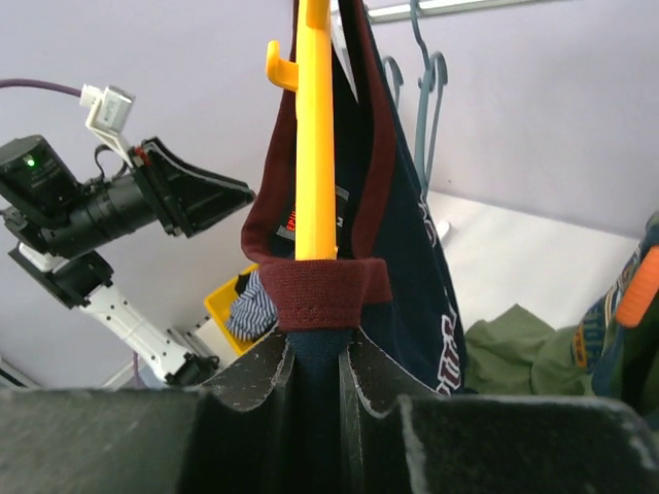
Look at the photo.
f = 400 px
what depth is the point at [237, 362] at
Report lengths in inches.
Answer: Around 3.4 inches
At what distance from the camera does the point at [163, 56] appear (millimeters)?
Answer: Around 843 millimeters
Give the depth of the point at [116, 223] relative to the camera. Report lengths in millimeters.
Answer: Around 417 millimeters
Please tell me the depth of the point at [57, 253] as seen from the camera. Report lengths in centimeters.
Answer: Around 41.9 centimeters
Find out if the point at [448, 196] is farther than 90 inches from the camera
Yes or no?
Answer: No
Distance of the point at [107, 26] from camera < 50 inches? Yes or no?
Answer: Yes
